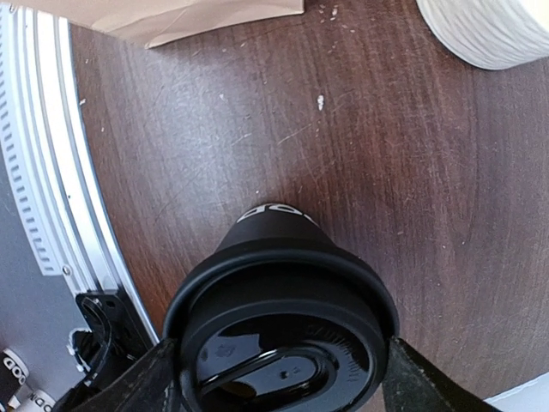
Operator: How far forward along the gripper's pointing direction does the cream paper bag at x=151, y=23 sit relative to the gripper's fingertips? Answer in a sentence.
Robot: The fingertips would draw level with the cream paper bag after a forward move of 96 mm.
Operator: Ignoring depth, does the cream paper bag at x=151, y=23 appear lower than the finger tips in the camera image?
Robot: No.
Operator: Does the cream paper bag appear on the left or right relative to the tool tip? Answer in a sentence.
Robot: The lateral correction needed for the cream paper bag is to the left.
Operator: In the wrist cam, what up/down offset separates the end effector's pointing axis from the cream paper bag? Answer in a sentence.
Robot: In the end effector frame, the vertical misalignment between the approach axis and the cream paper bag is 126 mm up.
